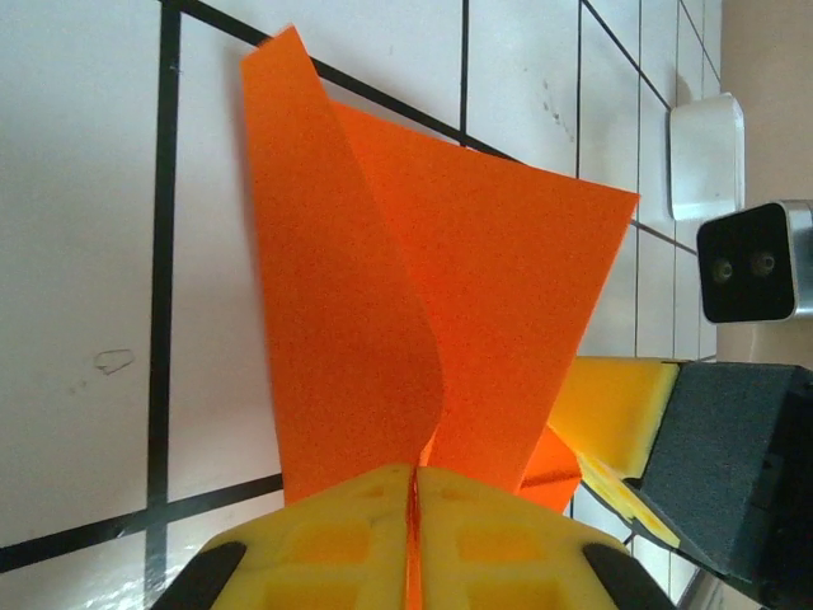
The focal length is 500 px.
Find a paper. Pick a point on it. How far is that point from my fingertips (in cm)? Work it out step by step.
Where the fingertips would meet: pixel (411, 491), depth ≈ 9.4 cm
Paper: pixel (433, 270), depth ≈ 10.6 cm
Ahead = object depth - fingertip depth = 10.6 - 9.4 = 1.2 cm
Right of the fingertips ≈ 0.5 cm
Down from the fingertips ≈ -4.2 cm
Total distance = √(ahead² + right² + down²) = √(1.2² + 0.5² + (-4.2)²) = 4.4 cm
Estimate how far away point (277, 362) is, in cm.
10.9
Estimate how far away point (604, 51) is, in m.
0.28
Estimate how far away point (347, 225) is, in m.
0.10
